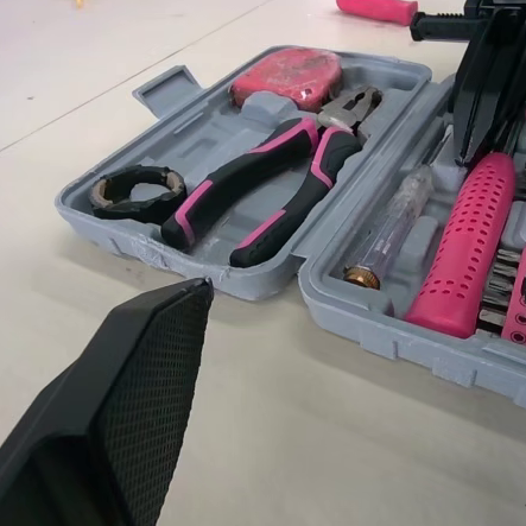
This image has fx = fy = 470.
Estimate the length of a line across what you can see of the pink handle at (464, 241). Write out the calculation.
Physical size ≈ 2.0 cm
Edges: (444, 232), (494, 254)
Size in the image = sqrt((494 - 444)^2 + (254 - 232)^2) = 55 px
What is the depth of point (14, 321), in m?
0.184
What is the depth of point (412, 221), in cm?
19.5
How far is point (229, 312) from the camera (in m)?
0.179
